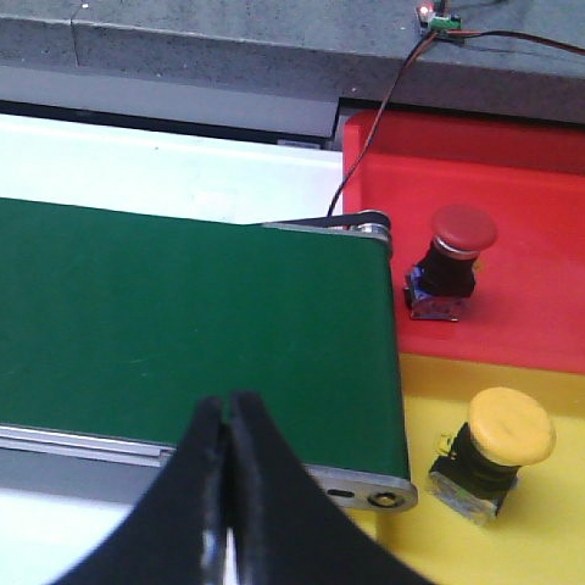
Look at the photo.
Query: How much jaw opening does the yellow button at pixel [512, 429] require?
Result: roughly 4 centimeters
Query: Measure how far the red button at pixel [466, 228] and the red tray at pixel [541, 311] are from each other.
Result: ~11 centimeters
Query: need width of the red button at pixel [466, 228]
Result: Approximately 4 centimeters.
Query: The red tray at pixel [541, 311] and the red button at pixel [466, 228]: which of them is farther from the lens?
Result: Looks like the red tray.
